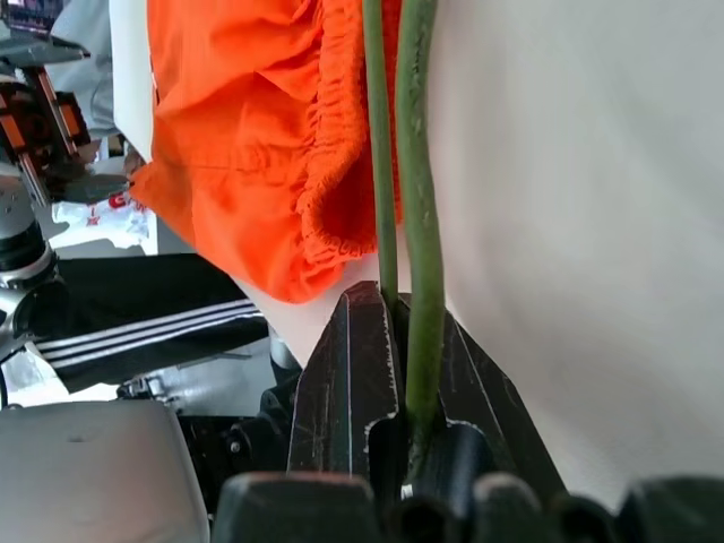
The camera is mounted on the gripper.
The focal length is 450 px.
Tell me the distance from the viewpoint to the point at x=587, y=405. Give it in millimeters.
Approximately 90 millimeters.

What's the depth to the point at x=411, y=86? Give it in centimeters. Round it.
Approximately 6 centimeters.

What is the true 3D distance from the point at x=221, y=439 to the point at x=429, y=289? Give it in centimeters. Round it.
Approximately 31 centimeters.

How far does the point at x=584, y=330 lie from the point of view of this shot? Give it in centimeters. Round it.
Approximately 9 centimeters.

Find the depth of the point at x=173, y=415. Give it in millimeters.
Approximately 320 millimeters.

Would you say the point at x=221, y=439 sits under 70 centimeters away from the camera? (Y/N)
Y.

